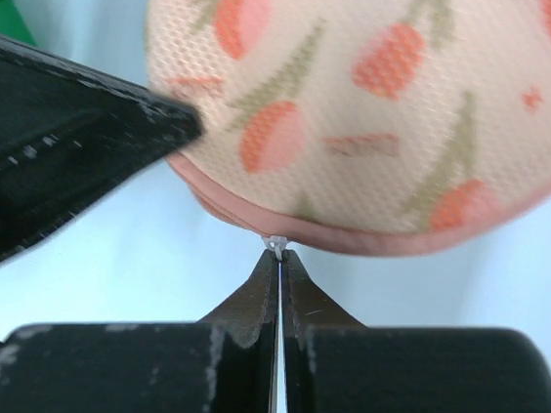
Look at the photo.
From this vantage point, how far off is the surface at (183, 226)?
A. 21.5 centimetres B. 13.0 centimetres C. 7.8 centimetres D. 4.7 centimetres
A
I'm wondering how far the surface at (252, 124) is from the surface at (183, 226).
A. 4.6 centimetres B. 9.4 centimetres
B
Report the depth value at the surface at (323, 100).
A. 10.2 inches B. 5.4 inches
B
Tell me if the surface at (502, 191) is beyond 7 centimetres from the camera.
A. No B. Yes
B
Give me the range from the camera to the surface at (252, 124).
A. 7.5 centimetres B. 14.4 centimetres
B
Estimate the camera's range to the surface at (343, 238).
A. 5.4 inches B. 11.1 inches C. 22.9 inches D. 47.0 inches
A
